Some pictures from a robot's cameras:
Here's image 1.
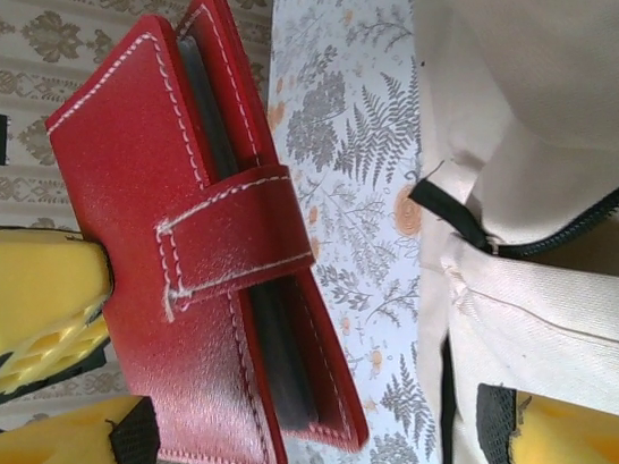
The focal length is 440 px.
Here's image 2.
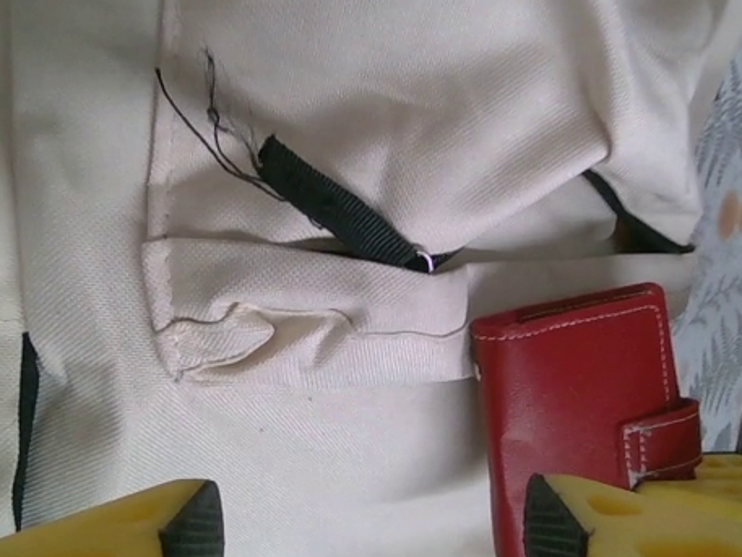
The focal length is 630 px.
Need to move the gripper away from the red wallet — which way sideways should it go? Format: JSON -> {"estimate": "left"}
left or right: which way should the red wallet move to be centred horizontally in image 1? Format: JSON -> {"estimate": "right"}
